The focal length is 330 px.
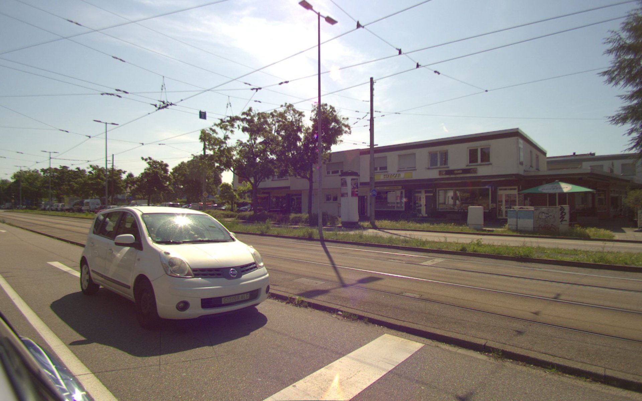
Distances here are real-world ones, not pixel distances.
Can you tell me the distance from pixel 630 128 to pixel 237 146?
34.9 meters

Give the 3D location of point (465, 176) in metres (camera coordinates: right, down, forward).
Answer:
(12.04, -1.75, 26.82)

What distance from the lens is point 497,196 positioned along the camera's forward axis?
1074 inches

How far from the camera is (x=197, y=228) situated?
20.2 ft

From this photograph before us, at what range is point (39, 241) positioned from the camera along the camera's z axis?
15.7 meters

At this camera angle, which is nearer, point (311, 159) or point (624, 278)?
point (624, 278)

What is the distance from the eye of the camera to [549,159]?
40894 mm

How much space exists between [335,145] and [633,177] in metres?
27.7

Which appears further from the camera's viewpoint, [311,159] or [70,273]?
[311,159]

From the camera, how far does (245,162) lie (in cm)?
3661

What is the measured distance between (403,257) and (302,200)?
32.0 meters

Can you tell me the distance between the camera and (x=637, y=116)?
25.1 meters

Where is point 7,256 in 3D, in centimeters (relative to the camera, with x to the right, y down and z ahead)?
(-976, 175, 1057)

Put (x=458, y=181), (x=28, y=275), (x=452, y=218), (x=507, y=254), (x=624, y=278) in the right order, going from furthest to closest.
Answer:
(x=458, y=181) > (x=452, y=218) > (x=507, y=254) > (x=28, y=275) > (x=624, y=278)

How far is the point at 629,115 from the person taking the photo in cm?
2463

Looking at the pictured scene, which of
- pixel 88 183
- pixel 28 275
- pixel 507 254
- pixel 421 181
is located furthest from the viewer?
pixel 88 183

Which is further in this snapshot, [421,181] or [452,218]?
[421,181]

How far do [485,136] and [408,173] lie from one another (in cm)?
681

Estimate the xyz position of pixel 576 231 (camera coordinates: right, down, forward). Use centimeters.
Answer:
(1368, 164, 1751)

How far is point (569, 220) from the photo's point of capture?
17.6 metres

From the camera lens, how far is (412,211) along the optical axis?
28.9m

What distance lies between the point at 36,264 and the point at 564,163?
4903 centimetres

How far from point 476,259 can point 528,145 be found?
900 inches
